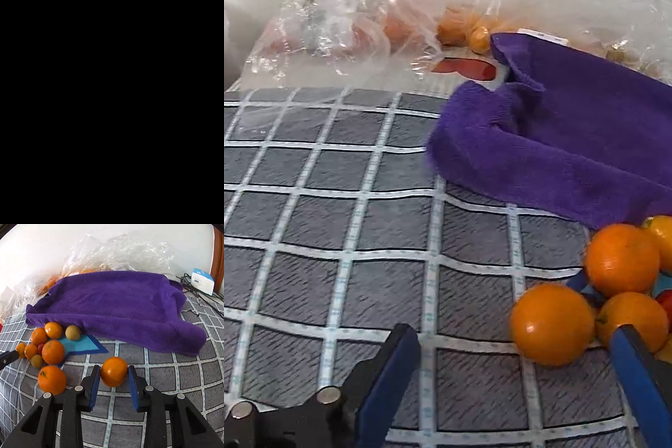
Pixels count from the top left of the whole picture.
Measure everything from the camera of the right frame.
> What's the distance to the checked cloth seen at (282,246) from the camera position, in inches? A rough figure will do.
6 in
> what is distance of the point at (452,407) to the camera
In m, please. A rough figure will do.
0.11 m
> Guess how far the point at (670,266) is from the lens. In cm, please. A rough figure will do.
15 cm
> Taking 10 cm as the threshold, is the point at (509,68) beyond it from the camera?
Yes
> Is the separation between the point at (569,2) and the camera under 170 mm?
No
